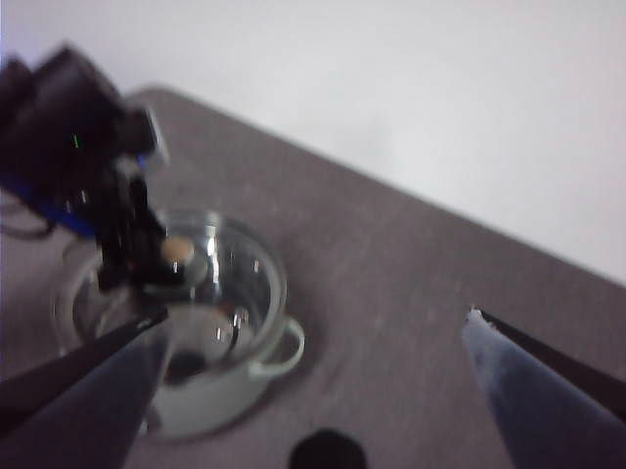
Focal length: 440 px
distance camera to the pot @ (230, 391): 44.1 centimetres
straight-line distance point (410, 345) to the pot @ (230, 391): 29.1 centimetres
distance from camera to point (410, 345): 63.3 centimetres
farther from camera (point (402, 361) vs point (512, 383)): point (402, 361)
point (155, 80) observed depth: 106.9 centimetres
depth to point (565, 84): 65.0 centimetres
depth to point (314, 301): 66.4 centimetres
3D dist point (512, 383) to point (155, 80): 113.4 centimetres
